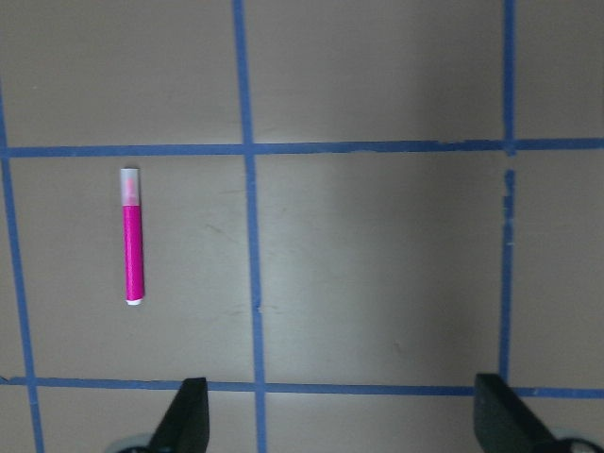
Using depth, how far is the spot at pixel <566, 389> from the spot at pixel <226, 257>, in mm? 362 mm.
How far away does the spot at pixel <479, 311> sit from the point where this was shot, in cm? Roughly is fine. 43 cm.
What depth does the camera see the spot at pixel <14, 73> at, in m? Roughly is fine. 0.42 m.
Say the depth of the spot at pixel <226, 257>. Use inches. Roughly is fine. 17 in.
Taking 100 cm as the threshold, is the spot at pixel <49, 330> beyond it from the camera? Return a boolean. False
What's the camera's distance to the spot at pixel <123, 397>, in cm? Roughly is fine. 46 cm.
